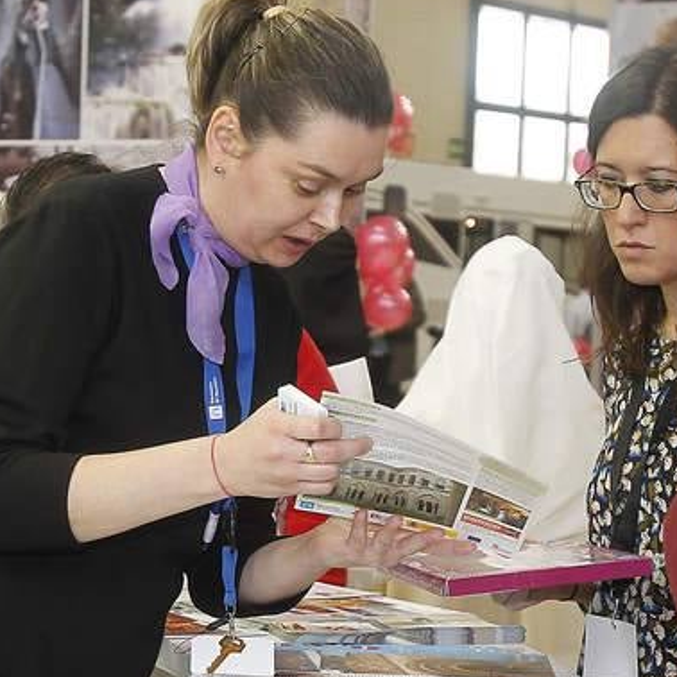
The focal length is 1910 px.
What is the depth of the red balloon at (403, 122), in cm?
687.9
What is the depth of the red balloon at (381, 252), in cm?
694.5
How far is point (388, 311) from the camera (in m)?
6.891
